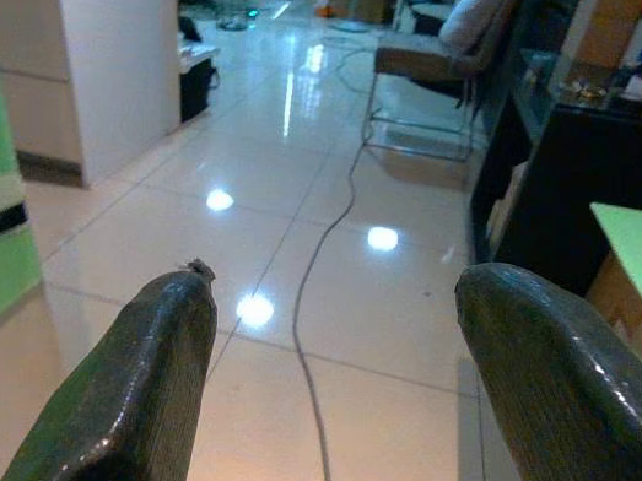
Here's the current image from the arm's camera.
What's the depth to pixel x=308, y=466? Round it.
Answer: 33 inches
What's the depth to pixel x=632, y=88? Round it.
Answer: 39 inches
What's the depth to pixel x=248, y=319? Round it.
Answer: 43 inches
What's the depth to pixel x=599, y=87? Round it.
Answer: 41 inches
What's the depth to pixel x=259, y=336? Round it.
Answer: 41 inches
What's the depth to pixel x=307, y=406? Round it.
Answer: 37 inches
